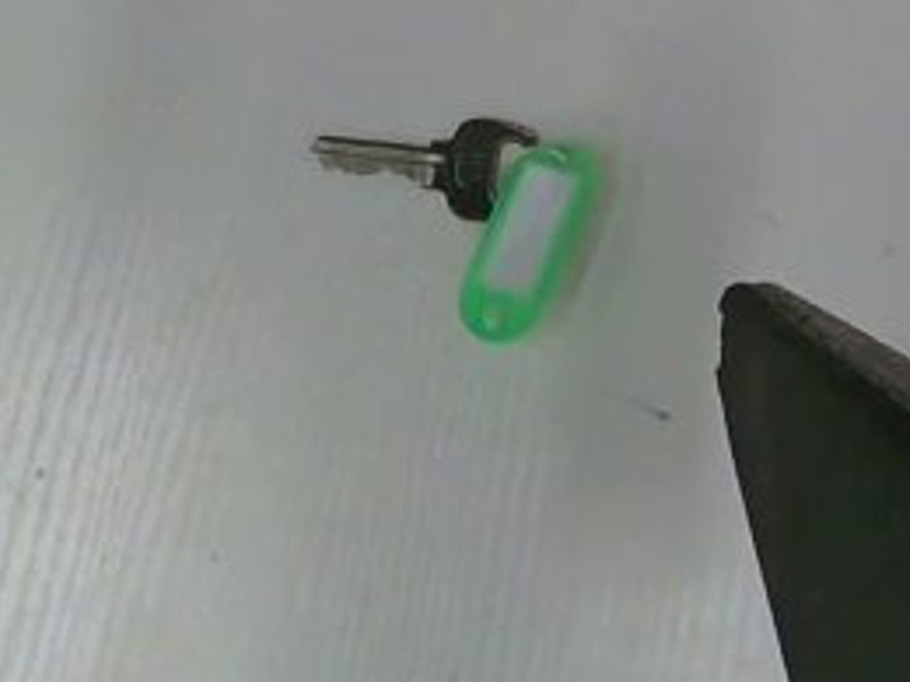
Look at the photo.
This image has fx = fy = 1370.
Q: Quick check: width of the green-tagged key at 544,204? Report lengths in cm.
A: Maybe 2.0 cm.
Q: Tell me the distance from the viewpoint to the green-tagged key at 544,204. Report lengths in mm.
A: 305 mm, roughly.
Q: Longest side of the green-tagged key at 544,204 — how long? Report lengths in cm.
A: 4.6 cm.
